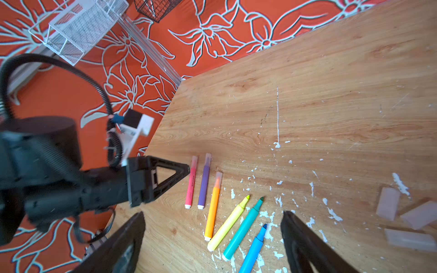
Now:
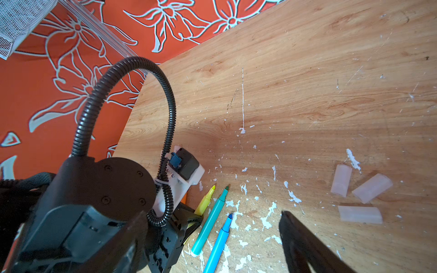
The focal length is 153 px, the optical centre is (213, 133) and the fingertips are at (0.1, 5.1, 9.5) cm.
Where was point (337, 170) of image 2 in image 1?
[382, 193]
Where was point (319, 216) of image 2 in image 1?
[363, 236]
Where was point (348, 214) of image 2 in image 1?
[397, 238]
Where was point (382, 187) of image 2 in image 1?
[434, 215]
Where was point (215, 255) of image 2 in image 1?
[248, 264]
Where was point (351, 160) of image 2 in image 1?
[398, 185]
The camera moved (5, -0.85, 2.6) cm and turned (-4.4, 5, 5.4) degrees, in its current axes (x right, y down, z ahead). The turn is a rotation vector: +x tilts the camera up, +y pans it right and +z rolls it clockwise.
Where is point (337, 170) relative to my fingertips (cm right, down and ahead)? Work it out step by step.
Match in image 1: (382, 193)
Lens distortion: small
Without the rotation = (382, 193) rotated by (4.4, -5, -5.4) degrees = (356, 162)
Parallax in x = 356 - 337 = 19 px
Pixels from centre = 356 - 213 = 143 px
Depth = (focal length × move right - pixels from centre × move ahead) / parallax = (153 × 5 - 143 × 2.6) / 19 = (765 - 371.8) / 19 = 393.2 / 19 = 20.7 cm
Right of the camera ≈ 16.7 cm
Down from the camera ≈ 4.7 cm
Offset = (right, down, depth) - fingertips = (16.7, 4.7, 20.7) - (0.1, 5.1, 9.5) = (16.6, -0.4, 11.2) cm
Is that point where the fingertips would close? no
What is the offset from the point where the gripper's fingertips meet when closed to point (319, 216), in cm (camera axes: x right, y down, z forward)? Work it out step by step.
Match in image 1: (363, 236)
Lens distortion: small
Without the rotation = (363, 236) rotated by (4.4, -5, -5.4) degrees = (341, 201)
Parallax in x = 341 - 319 = 22 px
Pixels from centre = 341 - 213 = 128 px
Depth = (focal length × move right - pixels from centre × move ahead) / parallax = (153 × 5 - 128 × 2.6) / 22 = (765 - 332.8) / 22 = 432.2 / 22 = 19.6 cm
Right of the camera ≈ 13.6 cm
Down from the camera ≈ 9.9 cm
Offset = (right, down, depth) - fingertips = (13.6, 9.9, 19.6) - (0.1, 5.1, 9.5) = (13.5, 4.8, 10.1) cm
Is that point where the fingertips would close? no
